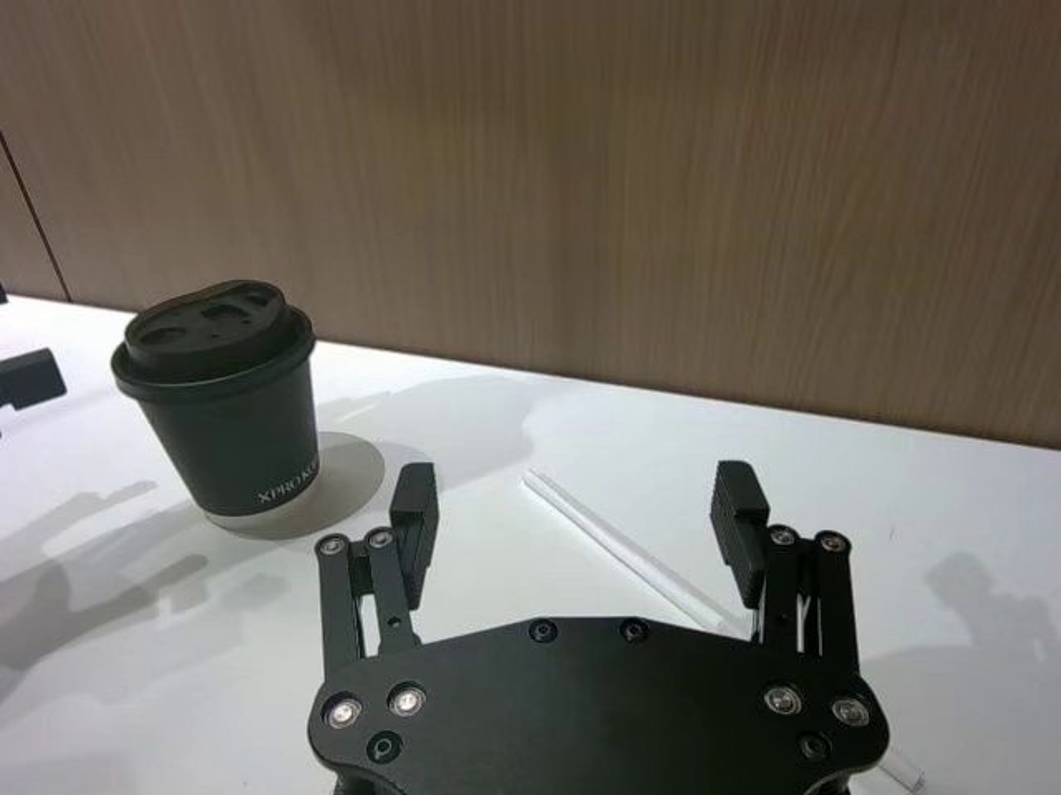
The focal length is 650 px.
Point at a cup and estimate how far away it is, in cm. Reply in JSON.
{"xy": [211, 360], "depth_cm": 28.3}
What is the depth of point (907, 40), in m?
0.307
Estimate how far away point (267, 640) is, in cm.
27.6
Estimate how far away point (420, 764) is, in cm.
9.7
